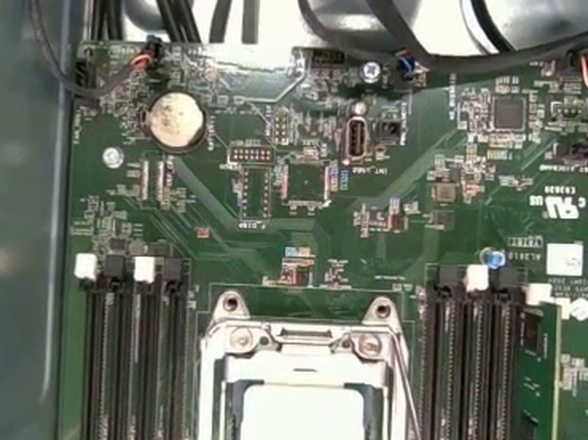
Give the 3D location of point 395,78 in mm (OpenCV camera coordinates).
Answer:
(38, -52, 237)

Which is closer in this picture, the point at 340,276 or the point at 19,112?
the point at 19,112

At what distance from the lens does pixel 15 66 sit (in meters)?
0.187

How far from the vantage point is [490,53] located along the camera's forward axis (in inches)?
9.81

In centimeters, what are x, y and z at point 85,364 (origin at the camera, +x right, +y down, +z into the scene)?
(-7.6, 5.3, 22.6)

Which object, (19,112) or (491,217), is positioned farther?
(491,217)

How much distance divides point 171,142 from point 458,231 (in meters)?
0.110

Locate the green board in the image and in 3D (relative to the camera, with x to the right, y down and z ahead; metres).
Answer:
(231,235), at (-0.023, 0.006, 0.233)

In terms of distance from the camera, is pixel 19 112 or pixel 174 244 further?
pixel 174 244

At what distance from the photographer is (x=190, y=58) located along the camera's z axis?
0.235 m

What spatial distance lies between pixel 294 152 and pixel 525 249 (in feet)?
0.303

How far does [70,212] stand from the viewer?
0.232m

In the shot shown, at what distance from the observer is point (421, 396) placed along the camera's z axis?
0.230 meters

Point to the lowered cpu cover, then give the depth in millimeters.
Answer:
(303, 343), 227 millimeters

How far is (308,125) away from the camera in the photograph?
235mm

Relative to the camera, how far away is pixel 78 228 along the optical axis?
0.760ft

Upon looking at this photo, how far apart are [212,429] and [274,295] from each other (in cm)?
5.4

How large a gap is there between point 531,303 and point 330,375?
0.073 meters

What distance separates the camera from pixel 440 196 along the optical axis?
234mm
